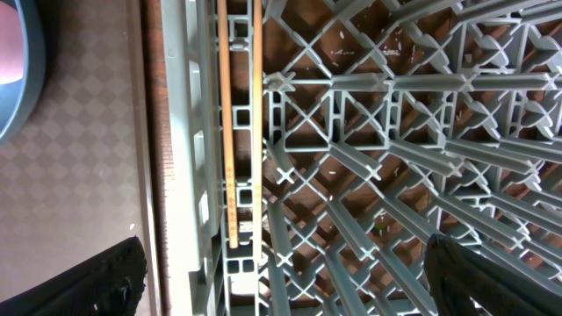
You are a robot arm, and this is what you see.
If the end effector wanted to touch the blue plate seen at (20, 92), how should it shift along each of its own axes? 16.0 cm to the left / 3.5 cm up / 10.3 cm forward.
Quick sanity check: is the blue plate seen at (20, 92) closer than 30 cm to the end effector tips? Yep.
